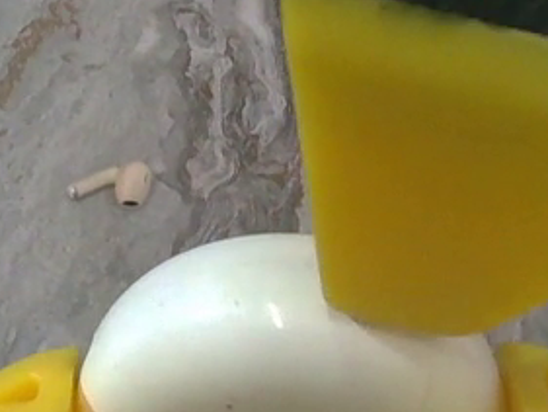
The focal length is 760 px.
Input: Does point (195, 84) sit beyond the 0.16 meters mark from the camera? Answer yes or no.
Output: yes
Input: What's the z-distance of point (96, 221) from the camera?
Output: 0.295 meters
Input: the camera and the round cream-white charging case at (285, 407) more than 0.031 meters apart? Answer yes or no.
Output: yes
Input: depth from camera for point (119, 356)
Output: 0.081 meters
